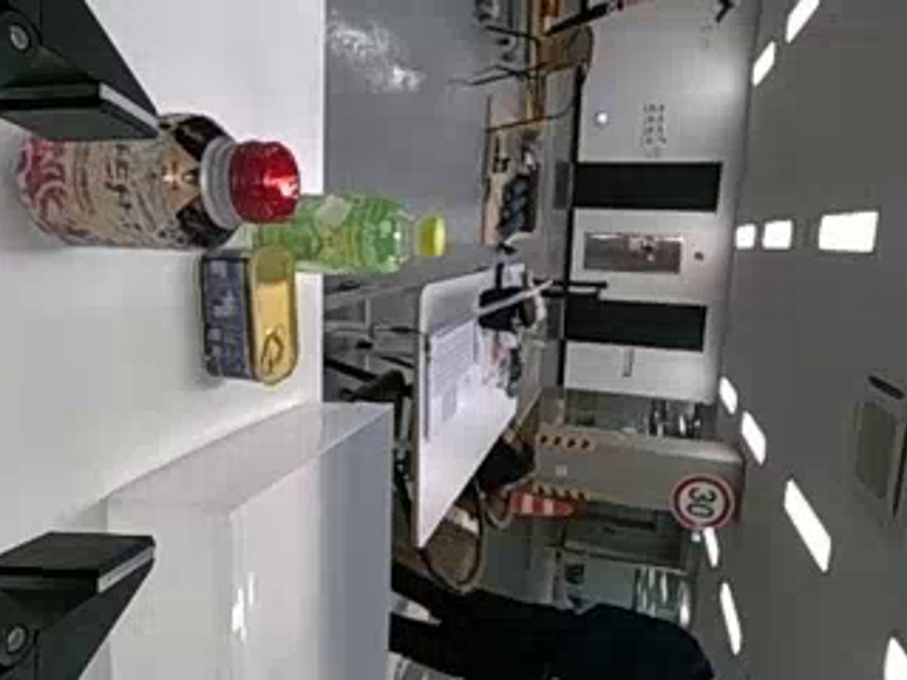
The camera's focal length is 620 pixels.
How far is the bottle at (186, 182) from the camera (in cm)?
29.1
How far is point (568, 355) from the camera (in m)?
7.860
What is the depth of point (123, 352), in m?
0.368
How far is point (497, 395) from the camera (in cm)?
205.7
